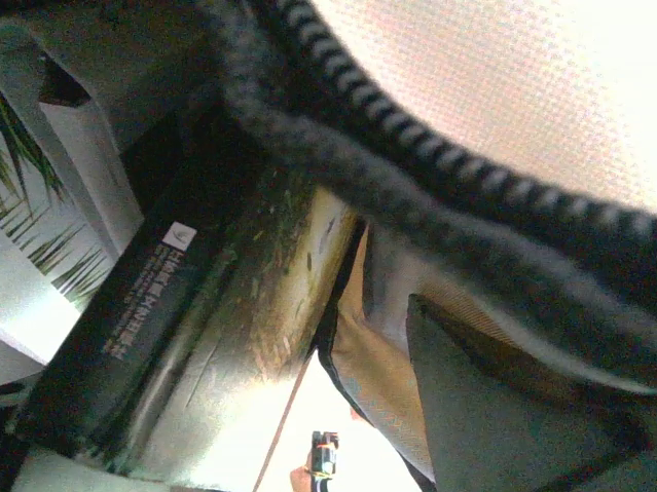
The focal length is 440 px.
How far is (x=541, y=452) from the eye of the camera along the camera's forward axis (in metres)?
0.065

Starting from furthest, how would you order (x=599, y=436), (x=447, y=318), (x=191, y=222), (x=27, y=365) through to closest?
1. (x=27, y=365)
2. (x=447, y=318)
3. (x=191, y=222)
4. (x=599, y=436)

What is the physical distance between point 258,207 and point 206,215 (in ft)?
0.034

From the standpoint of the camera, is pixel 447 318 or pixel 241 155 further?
pixel 447 318

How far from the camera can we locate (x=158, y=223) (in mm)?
74

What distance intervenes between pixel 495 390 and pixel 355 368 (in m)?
0.178

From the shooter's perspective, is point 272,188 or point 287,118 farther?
point 272,188

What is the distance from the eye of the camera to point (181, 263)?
7.2cm

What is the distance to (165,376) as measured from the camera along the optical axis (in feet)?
0.220

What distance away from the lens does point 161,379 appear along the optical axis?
6.6 centimetres

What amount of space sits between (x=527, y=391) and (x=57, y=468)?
72mm

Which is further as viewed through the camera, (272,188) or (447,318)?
(447,318)

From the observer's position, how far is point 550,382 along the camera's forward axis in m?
0.076

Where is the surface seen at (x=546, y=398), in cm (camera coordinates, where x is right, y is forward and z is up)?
(3.2, 6.5, -2.2)

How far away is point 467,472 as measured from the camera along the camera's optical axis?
0.312 ft

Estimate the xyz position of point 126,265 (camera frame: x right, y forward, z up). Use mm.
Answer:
(-33, 70, -3)

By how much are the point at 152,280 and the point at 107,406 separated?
1.9cm

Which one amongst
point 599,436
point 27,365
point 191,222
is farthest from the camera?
point 27,365

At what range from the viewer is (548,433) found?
63 mm

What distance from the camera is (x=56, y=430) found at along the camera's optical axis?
0.057 m

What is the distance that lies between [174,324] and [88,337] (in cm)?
1.2

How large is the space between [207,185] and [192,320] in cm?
2.5

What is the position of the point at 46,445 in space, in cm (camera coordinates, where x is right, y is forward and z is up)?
(-3.9, 5.8, -2.7)
